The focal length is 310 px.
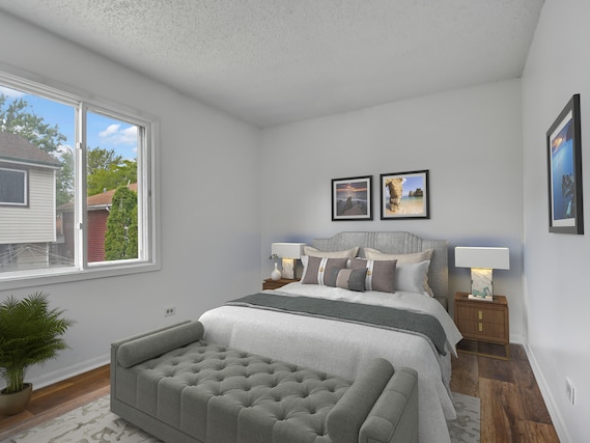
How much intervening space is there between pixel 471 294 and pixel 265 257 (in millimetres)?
3005

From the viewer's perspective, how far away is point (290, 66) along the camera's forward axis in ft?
10.5

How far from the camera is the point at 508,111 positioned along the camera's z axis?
339 centimetres

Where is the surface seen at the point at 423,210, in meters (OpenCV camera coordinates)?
(1.61, -0.14, 3.83)

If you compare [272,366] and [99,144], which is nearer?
[272,366]

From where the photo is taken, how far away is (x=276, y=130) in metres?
5.06

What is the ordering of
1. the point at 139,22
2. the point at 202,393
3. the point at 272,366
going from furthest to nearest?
the point at 139,22
the point at 272,366
the point at 202,393

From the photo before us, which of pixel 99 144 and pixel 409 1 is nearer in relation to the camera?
pixel 409 1

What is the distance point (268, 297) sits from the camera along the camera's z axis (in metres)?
2.94

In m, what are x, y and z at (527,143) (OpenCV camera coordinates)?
(2.31, -0.77, 3.01)

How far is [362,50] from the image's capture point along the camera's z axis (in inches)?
113

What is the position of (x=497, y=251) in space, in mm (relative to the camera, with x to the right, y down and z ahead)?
(2063, 308, 3092)

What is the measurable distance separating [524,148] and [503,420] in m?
2.63

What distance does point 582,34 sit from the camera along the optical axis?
1.49m

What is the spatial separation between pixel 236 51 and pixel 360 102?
1.82m

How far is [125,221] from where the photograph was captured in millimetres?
3382

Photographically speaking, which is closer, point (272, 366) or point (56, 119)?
point (272, 366)

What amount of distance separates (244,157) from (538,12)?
3.72 metres

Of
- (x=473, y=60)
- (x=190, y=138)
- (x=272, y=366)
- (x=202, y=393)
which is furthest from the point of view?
(x=190, y=138)

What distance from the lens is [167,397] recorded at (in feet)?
5.81

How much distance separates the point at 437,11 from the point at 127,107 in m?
3.01

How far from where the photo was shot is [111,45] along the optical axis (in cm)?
285

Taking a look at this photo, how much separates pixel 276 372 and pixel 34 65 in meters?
3.07
